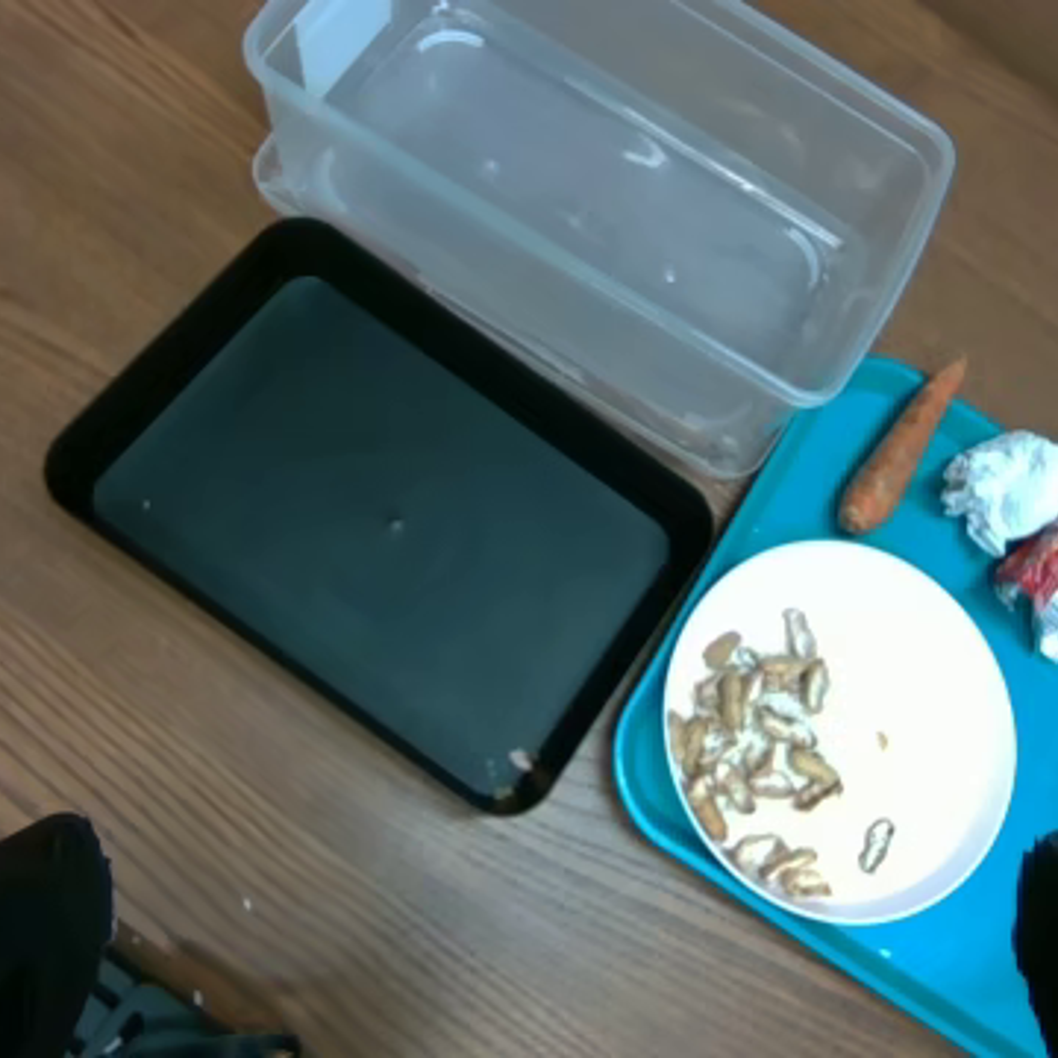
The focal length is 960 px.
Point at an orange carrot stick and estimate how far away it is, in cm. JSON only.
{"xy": [874, 495], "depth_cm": 50.5}
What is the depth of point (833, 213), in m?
0.56
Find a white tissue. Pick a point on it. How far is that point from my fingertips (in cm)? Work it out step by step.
Where the fingertips would meet: pixel (556, 871), depth ≈ 9.5 cm
White tissue: pixel (1018, 480), depth ≈ 51.1 cm
Ahead = object depth - fingertip depth = 51.1 - 9.5 = 41.6 cm
Right of the fingertips ≈ 24.4 cm
Down from the fingertips ≈ -6.2 cm
Total distance = sqrt(ahead^2 + right^2 + down^2) = sqrt(41.6^2 + 24.4^2 + (-6.2)^2) = 48.6 cm
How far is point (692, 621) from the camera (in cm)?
47.7
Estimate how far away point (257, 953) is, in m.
0.41
